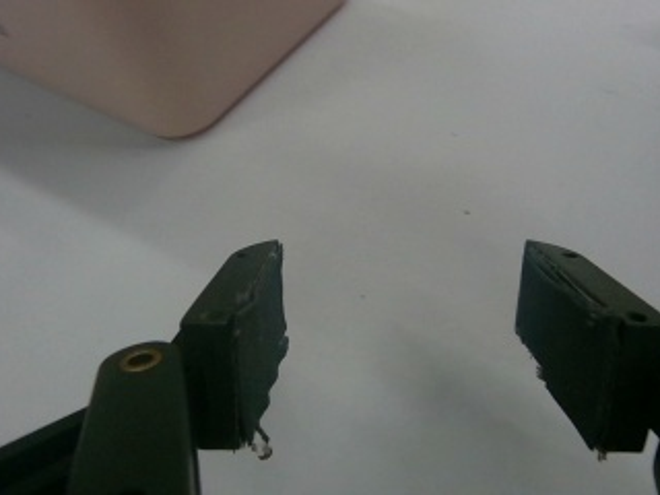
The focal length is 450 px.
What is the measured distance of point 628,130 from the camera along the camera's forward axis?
0.576ft

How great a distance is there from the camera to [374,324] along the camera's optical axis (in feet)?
0.464

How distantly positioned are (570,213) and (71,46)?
0.191m

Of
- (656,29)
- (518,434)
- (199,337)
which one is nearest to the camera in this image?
(199,337)

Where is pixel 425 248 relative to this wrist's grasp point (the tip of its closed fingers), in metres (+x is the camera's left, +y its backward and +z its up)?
(-0.017, -0.043, 0.006)

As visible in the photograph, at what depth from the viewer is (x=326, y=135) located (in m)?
0.189

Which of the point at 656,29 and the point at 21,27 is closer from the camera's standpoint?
the point at 21,27

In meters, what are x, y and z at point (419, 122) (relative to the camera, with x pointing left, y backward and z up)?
(-0.038, -0.188, 0.053)

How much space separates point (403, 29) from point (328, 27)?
0.038 meters

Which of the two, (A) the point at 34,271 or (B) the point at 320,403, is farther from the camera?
(A) the point at 34,271

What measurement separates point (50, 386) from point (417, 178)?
140mm

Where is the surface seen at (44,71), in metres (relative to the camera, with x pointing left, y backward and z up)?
(0.122, -0.200, 0.076)

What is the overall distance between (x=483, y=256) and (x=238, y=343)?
106mm

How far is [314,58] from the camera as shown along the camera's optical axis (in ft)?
0.714

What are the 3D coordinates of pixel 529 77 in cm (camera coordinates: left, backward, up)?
(-9.1, -19.8, 7.8)

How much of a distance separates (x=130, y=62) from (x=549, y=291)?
0.501ft

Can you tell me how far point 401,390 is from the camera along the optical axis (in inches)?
5.11

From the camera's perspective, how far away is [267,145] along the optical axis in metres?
0.188

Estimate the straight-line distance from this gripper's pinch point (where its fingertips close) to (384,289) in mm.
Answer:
37

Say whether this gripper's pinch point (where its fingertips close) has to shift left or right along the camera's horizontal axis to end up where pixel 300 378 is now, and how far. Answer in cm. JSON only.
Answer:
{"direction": "left", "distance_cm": 2.6}

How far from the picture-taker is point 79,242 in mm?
170

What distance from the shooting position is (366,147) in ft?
0.601

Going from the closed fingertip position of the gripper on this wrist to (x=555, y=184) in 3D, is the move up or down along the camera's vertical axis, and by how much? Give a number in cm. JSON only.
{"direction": "up", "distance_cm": 3.0}

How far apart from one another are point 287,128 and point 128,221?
0.073m

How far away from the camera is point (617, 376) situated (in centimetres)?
6.5

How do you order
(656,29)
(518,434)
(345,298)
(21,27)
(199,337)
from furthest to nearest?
(656,29)
(21,27)
(345,298)
(518,434)
(199,337)

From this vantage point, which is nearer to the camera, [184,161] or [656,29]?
[184,161]
